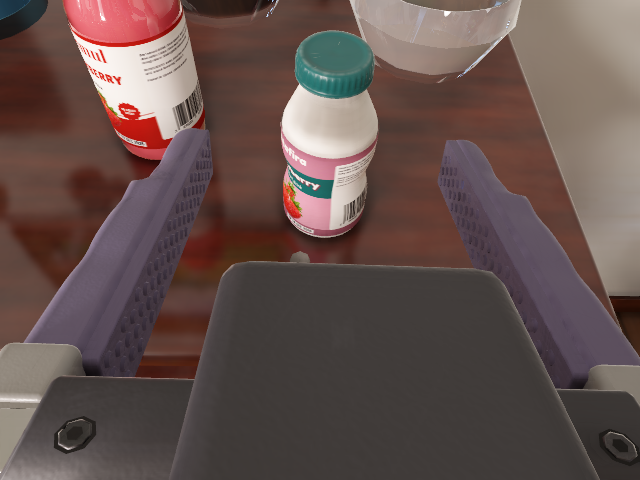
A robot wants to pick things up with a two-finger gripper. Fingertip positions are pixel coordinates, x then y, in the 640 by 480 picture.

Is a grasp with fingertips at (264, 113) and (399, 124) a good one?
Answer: Yes

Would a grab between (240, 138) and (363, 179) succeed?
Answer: No

